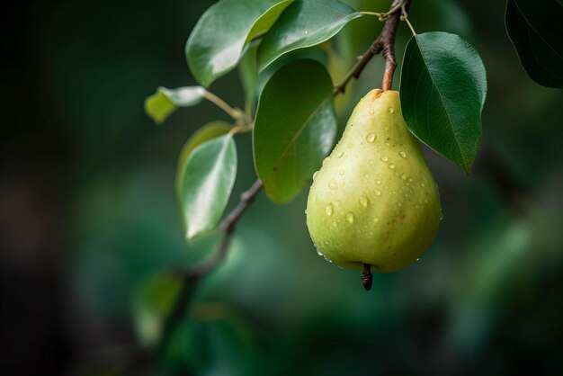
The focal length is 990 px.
Prompt: Measure the width of the green leaf seen at (292, 127) from the image. Use cm. Leave out the unit.
Response: 4.2

Prompt: For a two-finger grasp, how wide is the pear seen at (373, 192) in cm? Leave out the unit.
Response: 6.0

Prompt: Measure the green leaf seen at (292, 127) for me, longest side. Use cm. Leave out the unit.
Response: 7.8

